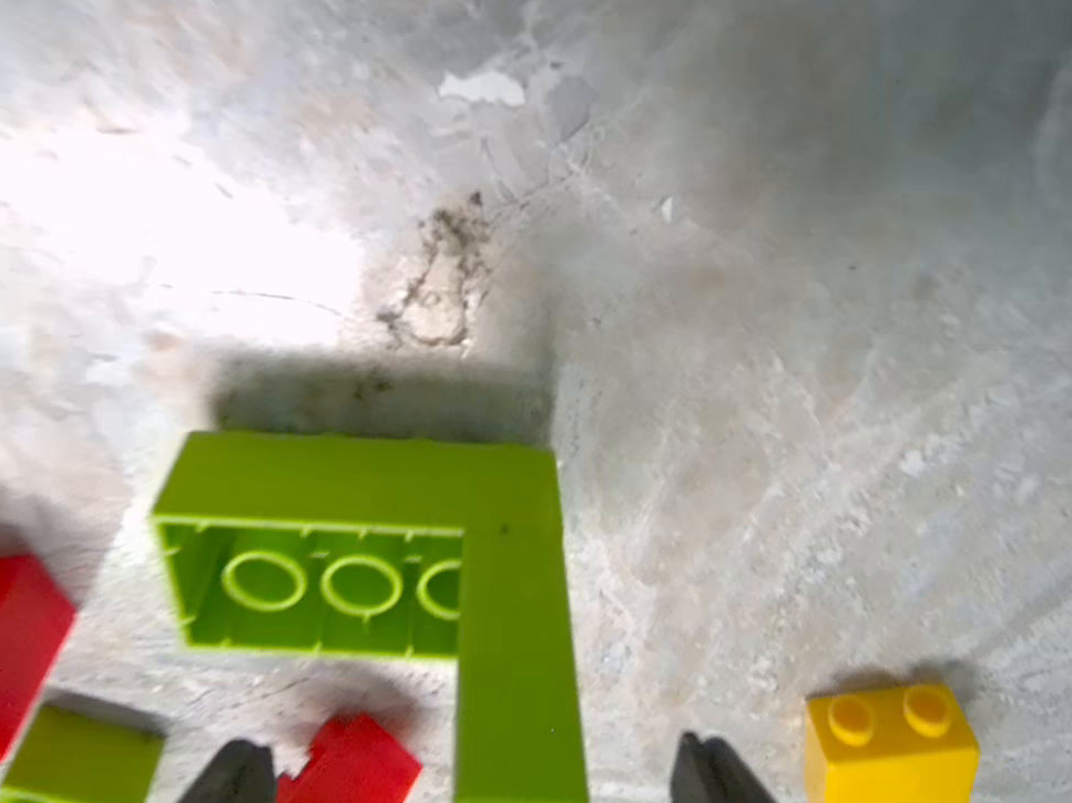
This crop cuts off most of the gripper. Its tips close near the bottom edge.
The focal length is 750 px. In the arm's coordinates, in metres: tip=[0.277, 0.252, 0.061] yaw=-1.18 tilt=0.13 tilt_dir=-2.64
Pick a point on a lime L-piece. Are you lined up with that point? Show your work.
Lime L-piece: pixel (510, 618)
Spot straight below the gripper: (466, 779)
Error right in the image ≈ 0.006 m
Error up in the image ≈ 0.010 m
Image right, in the arm's axes = (cos(yaw), sin(yaw)) = (cos(-1.18), sin(-1.18)) = (0.381, -0.925)
Image up, in the arm's axes = (-sin(yaw), cos(yaw)) = (0.925, 0.381)
Move = error right × image right + error up × image up = 0.006 × (0.381, -0.925) + 0.010 × (0.925, 0.381) = (0.012, -0.002) m
New position = tip + move = (0.277, 0.252) + (0.012, -0.002) = (0.289, 0.250) m
Length of the move = √(0.012² + (-0.002)²) = 0.012 m
Lined up (within 0.02 m)? 0.012 < 0.02, so yes
